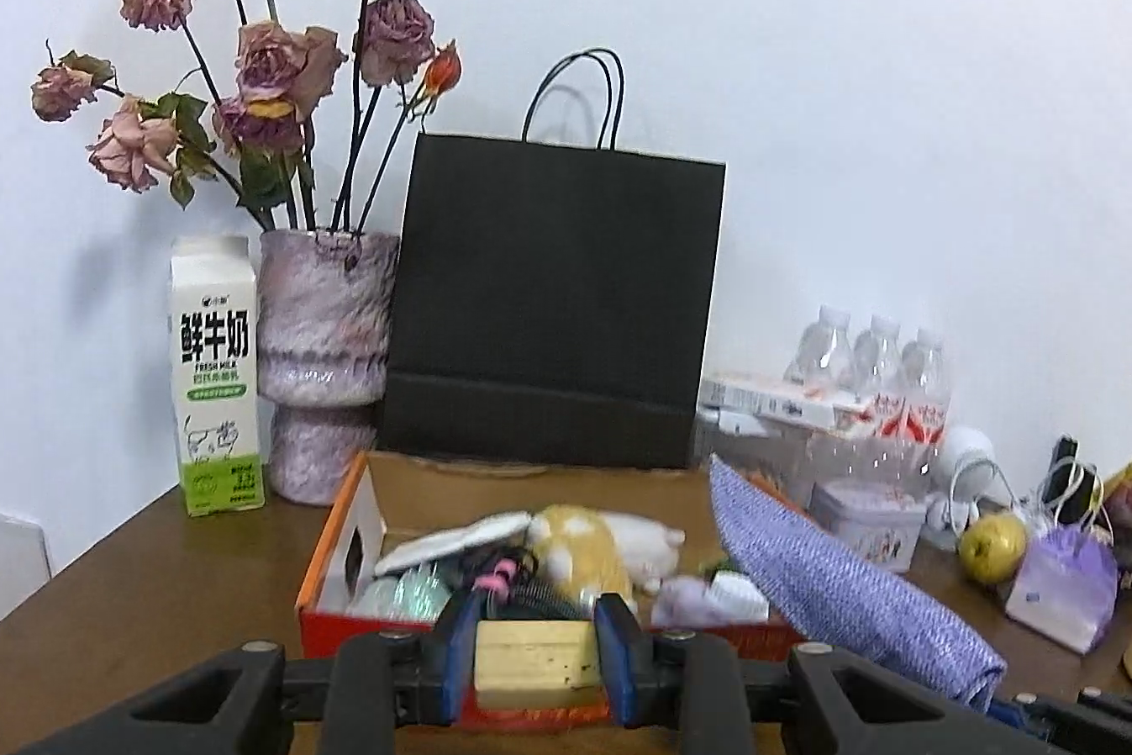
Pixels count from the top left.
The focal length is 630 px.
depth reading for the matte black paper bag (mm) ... 487
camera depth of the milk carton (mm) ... 462
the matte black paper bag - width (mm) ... 250
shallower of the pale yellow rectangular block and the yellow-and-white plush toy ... pale yellow rectangular block
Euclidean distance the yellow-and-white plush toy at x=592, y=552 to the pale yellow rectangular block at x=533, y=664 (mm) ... 277
